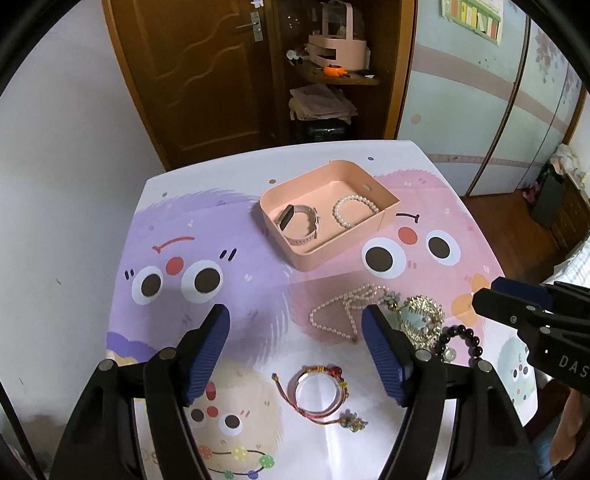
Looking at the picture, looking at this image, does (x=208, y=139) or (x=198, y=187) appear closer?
(x=198, y=187)

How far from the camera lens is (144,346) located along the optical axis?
0.25 metres

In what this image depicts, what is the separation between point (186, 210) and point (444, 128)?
1.10 m

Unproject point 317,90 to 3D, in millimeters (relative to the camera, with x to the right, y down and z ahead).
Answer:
(126, -834, 1086)

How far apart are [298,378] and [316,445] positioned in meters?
0.09

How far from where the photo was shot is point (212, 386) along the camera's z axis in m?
0.22

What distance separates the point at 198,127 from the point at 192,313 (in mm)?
1376

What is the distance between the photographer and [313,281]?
29.8cm

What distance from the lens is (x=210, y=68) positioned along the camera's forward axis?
38.00 inches

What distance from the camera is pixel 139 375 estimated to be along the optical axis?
0.201 feet

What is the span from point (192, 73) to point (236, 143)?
58.0 centimetres

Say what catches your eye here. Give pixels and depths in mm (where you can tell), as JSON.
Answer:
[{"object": "pink tray", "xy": [325, 211], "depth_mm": 364}, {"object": "pink organizer", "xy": [337, 45]}, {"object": "pearl bracelet", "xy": [355, 210]}, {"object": "gold brooch", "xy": [425, 320], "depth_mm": 251}, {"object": "dark bead bracelet", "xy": [460, 342]}, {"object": "pearl necklace", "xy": [341, 314]}]

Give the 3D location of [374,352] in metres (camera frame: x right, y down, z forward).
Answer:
(0.036, 0.050, 0.090)

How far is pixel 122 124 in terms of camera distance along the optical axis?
873mm

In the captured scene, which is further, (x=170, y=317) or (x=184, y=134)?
(x=184, y=134)

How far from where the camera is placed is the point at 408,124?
2.616 ft

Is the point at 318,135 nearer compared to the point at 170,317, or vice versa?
the point at 170,317

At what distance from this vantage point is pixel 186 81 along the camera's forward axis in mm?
988
